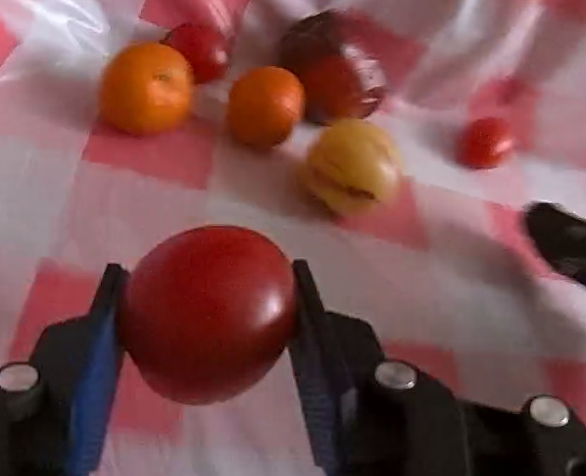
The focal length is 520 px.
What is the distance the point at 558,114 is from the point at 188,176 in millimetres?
276

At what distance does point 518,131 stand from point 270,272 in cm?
30.4

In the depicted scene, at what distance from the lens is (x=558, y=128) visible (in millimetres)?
345

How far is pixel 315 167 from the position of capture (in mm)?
224

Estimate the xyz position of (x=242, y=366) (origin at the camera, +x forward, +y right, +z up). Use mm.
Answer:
(102, -9, -26)

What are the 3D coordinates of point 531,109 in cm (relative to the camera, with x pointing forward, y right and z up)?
(34.1, 17.4, 8.5)

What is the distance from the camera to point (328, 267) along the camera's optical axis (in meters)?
0.22

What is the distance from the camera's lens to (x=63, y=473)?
6.4 cm

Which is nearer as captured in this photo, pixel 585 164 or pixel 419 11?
pixel 419 11

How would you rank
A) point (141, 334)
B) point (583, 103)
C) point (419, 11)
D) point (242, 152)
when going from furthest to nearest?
point (583, 103) → point (419, 11) → point (242, 152) → point (141, 334)

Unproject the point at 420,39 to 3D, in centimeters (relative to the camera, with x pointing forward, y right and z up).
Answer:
(29.6, 8.1, 11.7)

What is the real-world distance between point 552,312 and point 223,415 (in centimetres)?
19.5

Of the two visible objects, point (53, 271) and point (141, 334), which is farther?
point (53, 271)

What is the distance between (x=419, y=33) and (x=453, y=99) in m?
0.06

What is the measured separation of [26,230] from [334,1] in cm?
21.2

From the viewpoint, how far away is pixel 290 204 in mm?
236

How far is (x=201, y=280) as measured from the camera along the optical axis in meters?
0.10

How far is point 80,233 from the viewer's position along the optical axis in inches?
7.06

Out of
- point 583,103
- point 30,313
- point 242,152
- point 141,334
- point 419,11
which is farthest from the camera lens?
point 583,103

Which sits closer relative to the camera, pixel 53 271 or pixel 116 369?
pixel 116 369

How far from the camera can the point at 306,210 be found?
0.24 meters

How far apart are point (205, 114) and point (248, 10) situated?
72 mm

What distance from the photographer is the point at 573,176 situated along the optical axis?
14.05 inches
